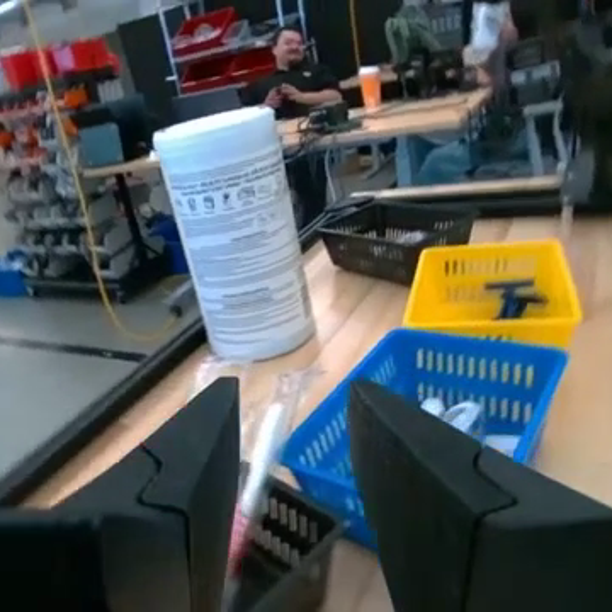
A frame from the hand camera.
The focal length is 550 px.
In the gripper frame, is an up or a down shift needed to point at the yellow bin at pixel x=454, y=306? down
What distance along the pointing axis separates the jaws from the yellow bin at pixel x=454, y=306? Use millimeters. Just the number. 384
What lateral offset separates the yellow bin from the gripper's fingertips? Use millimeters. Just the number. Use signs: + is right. 182
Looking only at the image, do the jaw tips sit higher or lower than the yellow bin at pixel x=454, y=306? lower
